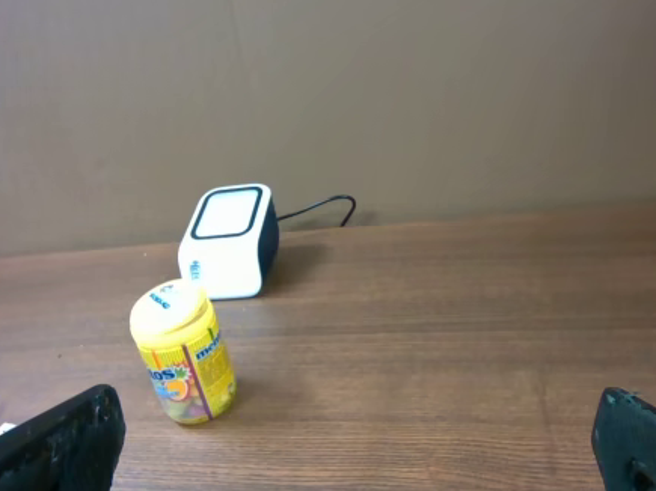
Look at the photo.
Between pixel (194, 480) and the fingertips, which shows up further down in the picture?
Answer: pixel (194, 480)
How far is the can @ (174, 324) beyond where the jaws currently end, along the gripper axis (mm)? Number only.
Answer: 198
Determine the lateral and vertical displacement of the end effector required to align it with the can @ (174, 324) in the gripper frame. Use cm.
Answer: 12.5 to the left, 12.2 down
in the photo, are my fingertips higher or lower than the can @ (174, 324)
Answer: lower
